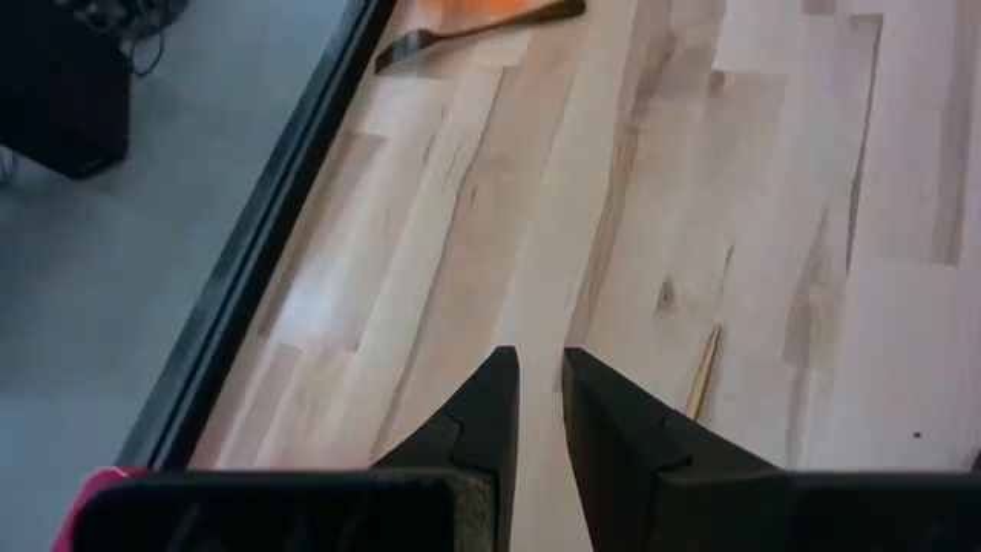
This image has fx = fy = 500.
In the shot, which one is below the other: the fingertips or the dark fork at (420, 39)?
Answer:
The fingertips
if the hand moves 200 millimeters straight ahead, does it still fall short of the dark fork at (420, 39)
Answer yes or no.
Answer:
Yes
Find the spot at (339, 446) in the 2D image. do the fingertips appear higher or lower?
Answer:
Higher
